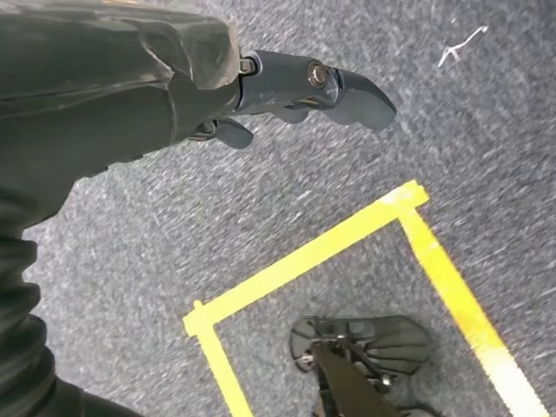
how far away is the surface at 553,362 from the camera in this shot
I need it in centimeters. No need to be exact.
approximately 48 centimeters
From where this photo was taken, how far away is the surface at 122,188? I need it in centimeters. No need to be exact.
approximately 78 centimeters
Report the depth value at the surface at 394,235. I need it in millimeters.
approximately 558 millimeters
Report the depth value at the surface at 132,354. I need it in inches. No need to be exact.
approximately 31 inches
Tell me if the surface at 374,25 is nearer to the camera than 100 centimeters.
yes
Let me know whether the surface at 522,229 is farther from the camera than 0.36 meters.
yes
